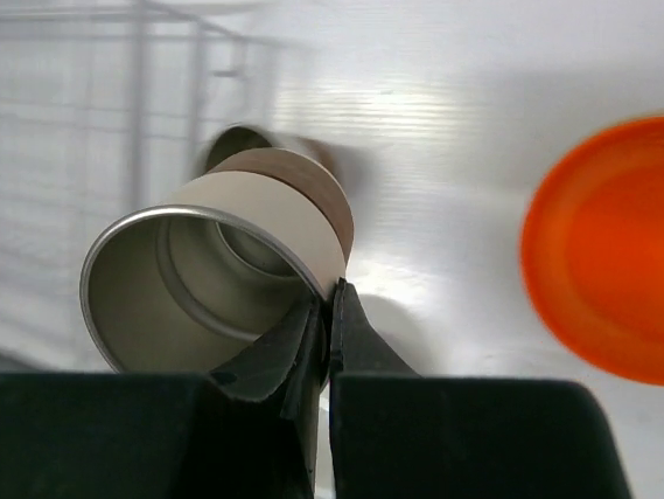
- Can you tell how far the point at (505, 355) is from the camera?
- 32.2 cm
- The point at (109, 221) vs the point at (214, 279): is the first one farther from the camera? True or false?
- true
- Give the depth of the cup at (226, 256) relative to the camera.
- 18.9 cm
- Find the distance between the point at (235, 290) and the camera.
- 18.7 cm
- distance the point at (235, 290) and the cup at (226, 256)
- 1.4 cm
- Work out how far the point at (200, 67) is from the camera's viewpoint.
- 38.9 cm
